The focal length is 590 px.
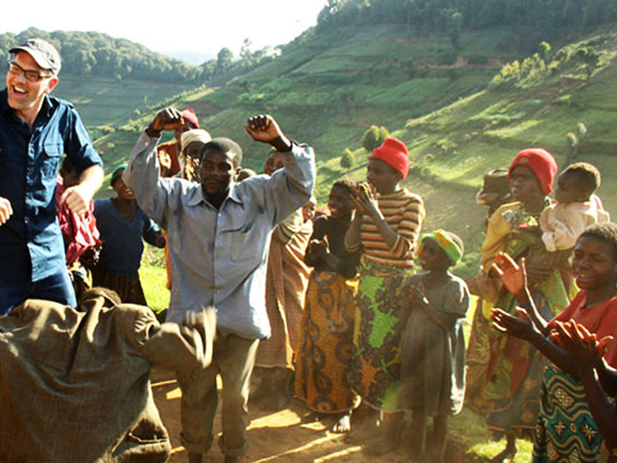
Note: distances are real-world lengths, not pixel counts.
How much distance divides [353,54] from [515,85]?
2985 cm

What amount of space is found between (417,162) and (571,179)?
106 feet

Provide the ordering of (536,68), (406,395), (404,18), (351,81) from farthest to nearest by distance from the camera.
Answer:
(404,18), (351,81), (536,68), (406,395)

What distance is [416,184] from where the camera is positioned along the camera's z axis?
3250 centimetres

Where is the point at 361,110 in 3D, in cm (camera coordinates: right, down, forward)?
(495, -1131, 5586)

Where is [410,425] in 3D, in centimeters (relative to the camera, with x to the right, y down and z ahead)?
(71, 136, 418)

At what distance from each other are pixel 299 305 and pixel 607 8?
2317 inches

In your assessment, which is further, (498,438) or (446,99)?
(446,99)

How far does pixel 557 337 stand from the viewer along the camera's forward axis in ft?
7.59

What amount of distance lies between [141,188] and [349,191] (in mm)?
1703

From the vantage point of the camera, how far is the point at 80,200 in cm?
280

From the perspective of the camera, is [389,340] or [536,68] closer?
[389,340]

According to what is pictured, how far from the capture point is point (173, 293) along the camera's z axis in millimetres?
3297

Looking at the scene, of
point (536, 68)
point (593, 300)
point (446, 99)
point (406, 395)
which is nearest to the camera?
point (593, 300)

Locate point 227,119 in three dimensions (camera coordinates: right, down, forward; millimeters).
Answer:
(-7926, -10896, 57729)

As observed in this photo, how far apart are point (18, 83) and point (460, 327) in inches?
118

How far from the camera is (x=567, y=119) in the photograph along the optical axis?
32.5 meters

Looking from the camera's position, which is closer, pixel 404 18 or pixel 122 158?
pixel 122 158

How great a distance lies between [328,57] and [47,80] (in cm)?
7059

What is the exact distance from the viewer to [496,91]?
4376 cm

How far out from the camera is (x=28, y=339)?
86.4 inches

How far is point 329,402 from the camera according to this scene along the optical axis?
446 centimetres

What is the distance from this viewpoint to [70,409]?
2.20 metres
